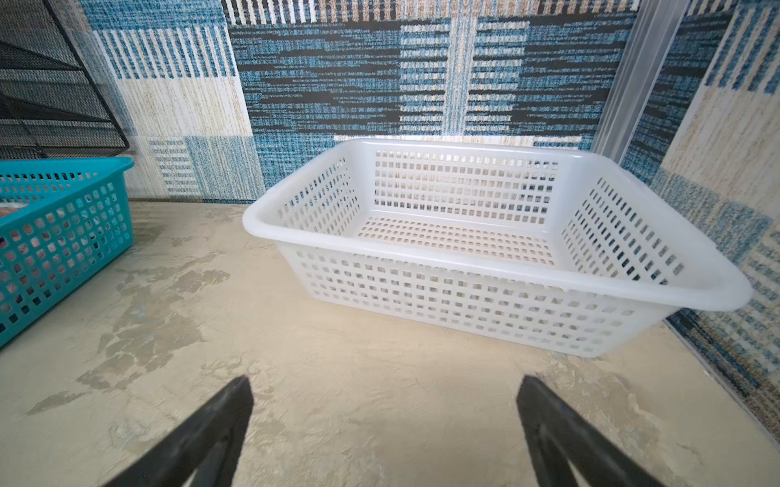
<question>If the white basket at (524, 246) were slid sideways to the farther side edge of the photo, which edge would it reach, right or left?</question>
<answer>Left</answer>
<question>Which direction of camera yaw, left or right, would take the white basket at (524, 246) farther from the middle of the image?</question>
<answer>Left</answer>
